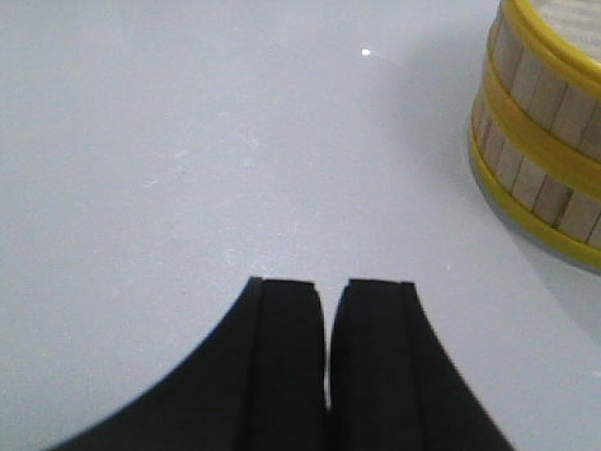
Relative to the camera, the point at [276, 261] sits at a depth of 383 mm.
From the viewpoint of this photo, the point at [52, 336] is 355 mm away.
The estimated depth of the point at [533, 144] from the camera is 350 mm.
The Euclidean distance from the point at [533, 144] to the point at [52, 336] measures 289 mm.
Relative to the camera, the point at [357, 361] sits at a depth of 91 mm.
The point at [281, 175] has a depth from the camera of 428 mm.
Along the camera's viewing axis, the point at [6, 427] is 325 mm out.
